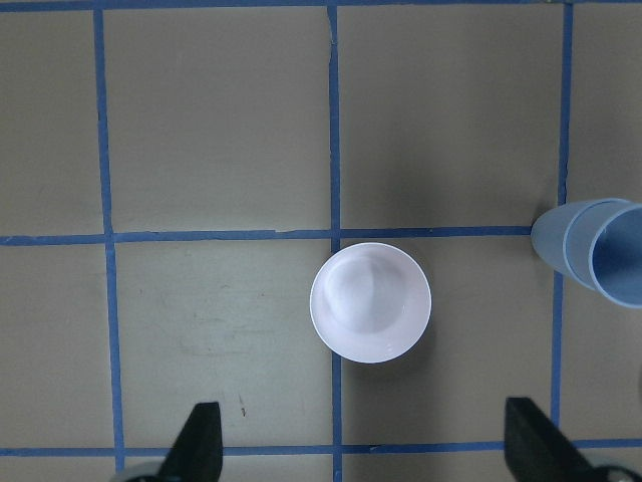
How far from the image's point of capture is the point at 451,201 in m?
0.49

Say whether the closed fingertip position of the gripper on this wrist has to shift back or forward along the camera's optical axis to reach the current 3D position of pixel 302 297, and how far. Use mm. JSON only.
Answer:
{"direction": "forward", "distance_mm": 335}

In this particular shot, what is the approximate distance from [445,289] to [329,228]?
0.459 ft

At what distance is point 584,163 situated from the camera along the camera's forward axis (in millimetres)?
484

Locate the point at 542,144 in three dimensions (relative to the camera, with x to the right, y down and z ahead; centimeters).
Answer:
(22.7, -10.2, 48.2)

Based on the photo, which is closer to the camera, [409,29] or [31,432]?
[409,29]

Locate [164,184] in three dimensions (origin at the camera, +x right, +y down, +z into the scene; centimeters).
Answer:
(-16.6, -6.1, 48.5)

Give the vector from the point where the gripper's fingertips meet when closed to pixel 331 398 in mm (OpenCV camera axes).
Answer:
(-4, 111, 344)

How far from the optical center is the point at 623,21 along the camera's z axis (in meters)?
0.47

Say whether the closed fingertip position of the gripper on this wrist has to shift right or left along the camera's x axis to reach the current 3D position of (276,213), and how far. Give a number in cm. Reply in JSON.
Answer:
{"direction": "left", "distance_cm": 6.2}

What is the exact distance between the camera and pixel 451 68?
475mm

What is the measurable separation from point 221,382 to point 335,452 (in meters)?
0.15

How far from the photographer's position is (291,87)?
477mm

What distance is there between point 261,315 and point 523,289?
0.920 ft

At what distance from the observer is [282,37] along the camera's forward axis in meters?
0.47

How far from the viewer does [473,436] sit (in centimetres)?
50.9

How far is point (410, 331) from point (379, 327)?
0.04 m

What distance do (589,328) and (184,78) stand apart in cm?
50.1

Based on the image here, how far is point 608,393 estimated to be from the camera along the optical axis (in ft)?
1.66

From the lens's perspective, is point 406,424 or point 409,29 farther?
point 406,424

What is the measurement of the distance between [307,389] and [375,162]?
25.3cm

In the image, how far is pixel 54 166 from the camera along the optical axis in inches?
18.99

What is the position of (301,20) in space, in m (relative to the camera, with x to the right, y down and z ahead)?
(-0.022, -0.225, 0.471)

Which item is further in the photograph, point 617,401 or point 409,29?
point 617,401

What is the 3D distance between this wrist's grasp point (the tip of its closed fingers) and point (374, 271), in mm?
333
